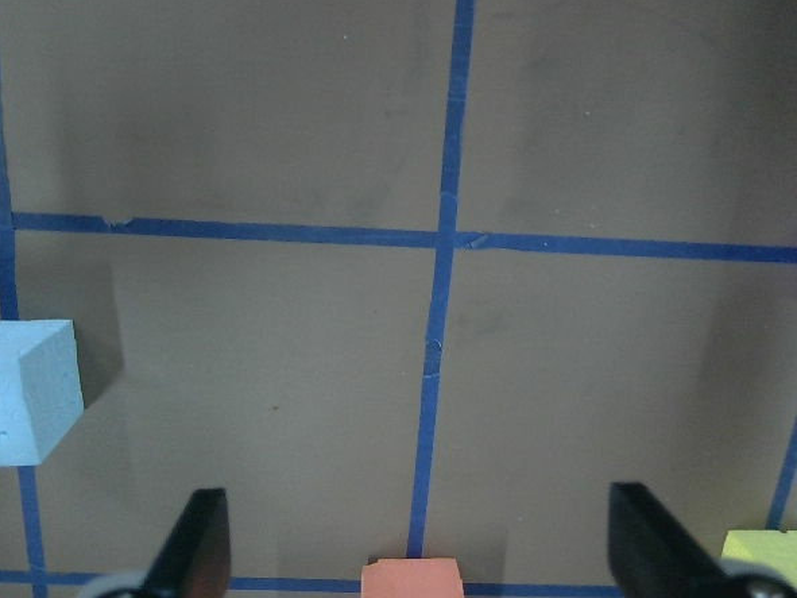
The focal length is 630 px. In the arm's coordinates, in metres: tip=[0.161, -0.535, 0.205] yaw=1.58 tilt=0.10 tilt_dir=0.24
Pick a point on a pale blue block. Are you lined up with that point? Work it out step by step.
Pale blue block: pixel (7, 385)
Where the gripper would land: (380, 299)
Gap right in the picture ≈ -0.185 m
Gap up in the picture ≈ -0.021 m
Picture right, in the arm's axes = (cos(yaw), sin(yaw)) = (cos(1.58), sin(1.58)) = (-0.009, 1.000)
Picture up, in the arm's axes = (-sin(yaw), cos(yaw)) = (-1.000, -0.009)
Move = gap right × picture right + gap up × picture up = -0.185 × (-0.009, 1.000) + (-0.021) × (-1.000, -0.009) = (0.023, -0.185) m
Goal = tip + move = (0.161, -0.535) + (0.023, -0.185) = (0.184, -0.720) m
Distance to move = √(0.023² + (-0.185)²) = 0.186 m
Lined up (within 0.02 m)? 0.186 ≥ 0.02, so no
